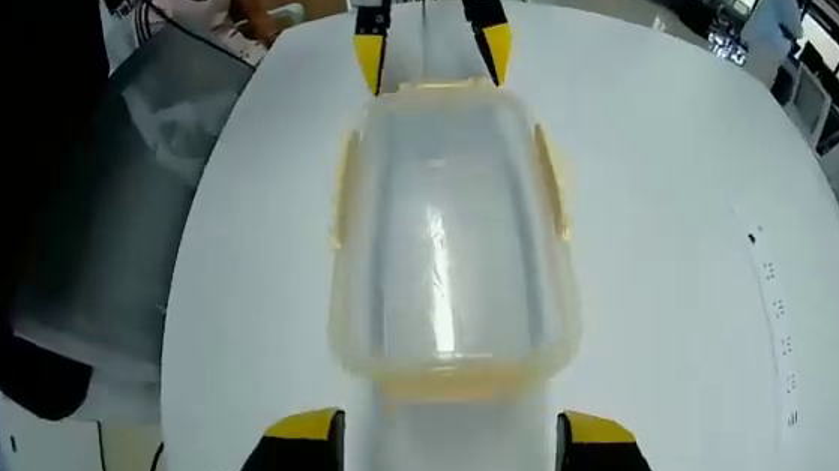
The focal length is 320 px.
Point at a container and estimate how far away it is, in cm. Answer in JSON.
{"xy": [455, 296], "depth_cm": 20.9}
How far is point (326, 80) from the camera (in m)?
0.314
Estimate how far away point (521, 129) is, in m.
0.270
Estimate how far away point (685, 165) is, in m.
0.259
